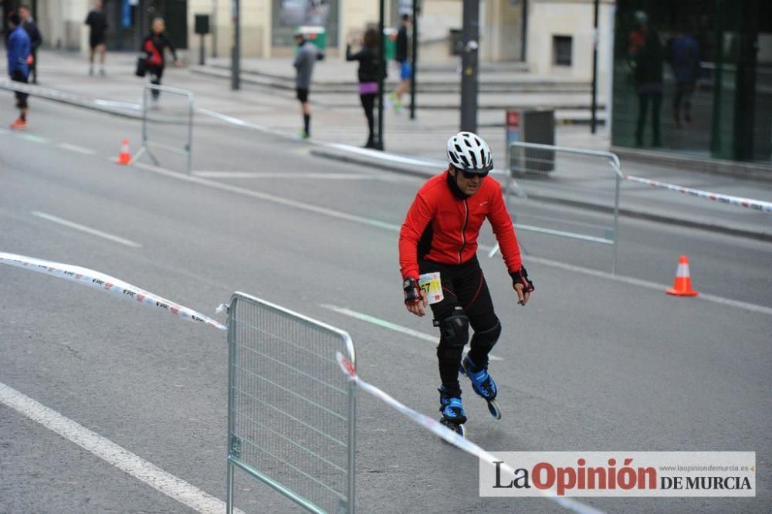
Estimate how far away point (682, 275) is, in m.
12.203
